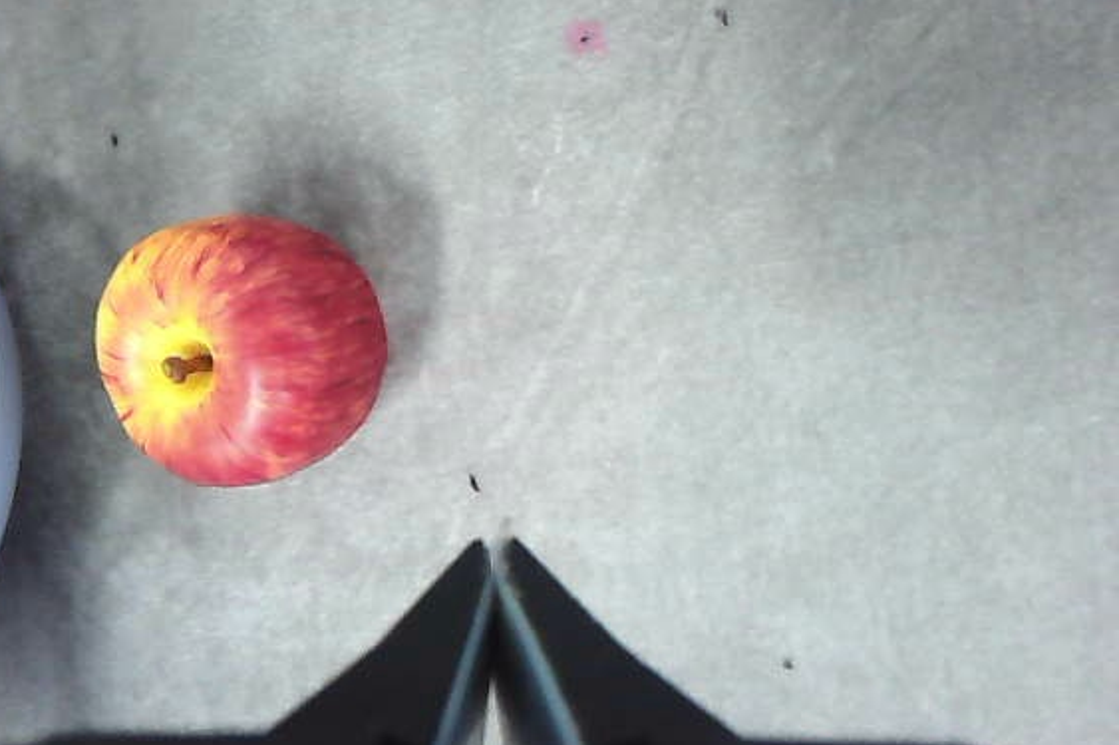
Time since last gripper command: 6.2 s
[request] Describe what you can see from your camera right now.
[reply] A red and yellow apple lies on a pale grey surface, to the left of the view, with its stem showing. The dark tips of your gripper reach in from the bottom edge, and part of a pale, curved object shows at the far left. The rest of the surface is mostly empty apart from a few small marks.
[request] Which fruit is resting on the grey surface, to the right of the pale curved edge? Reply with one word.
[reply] Apple
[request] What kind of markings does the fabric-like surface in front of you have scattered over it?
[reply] Small dark specks
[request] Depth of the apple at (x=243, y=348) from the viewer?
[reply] I'd estimate 223 mm.
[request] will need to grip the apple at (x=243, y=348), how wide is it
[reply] Just about 76 mm.
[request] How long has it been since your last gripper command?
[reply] It has been 6.2 seconds since my last gripper command.
